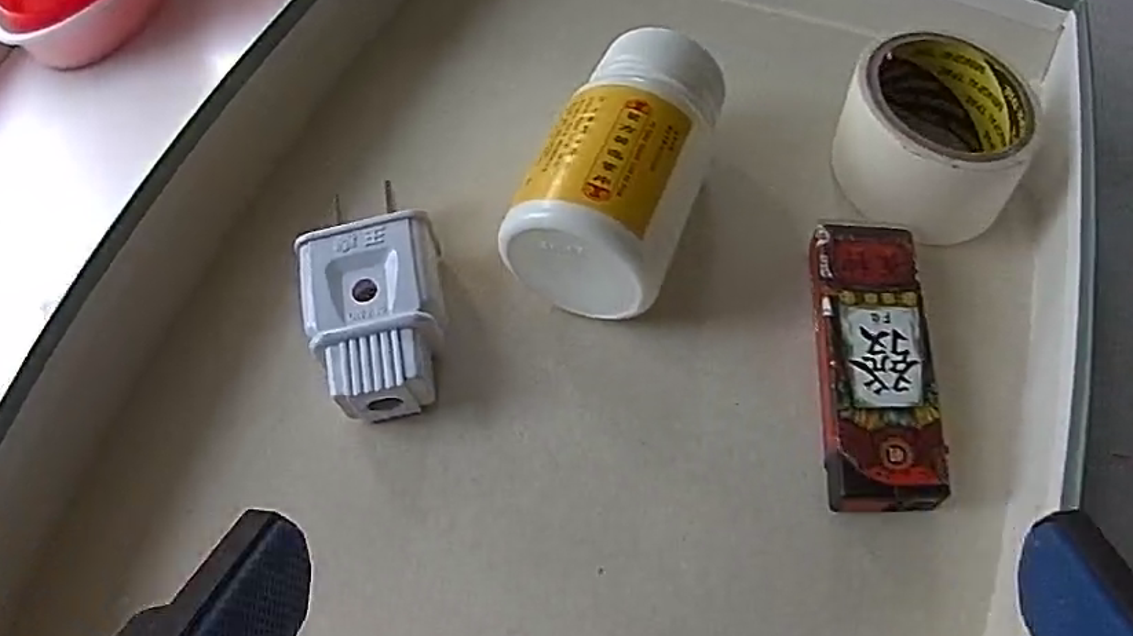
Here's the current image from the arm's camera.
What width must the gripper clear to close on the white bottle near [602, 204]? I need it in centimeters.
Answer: Around 3.3 cm, I'd say.
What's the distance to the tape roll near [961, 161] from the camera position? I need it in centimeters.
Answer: I'd say 17.9 cm.
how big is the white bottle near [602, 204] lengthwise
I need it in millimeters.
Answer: I'd guess 68 mm.
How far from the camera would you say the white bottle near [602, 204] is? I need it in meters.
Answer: Estimated at 0.162 m.
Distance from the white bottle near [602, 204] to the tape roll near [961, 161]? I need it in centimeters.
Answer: approx 8.1 cm
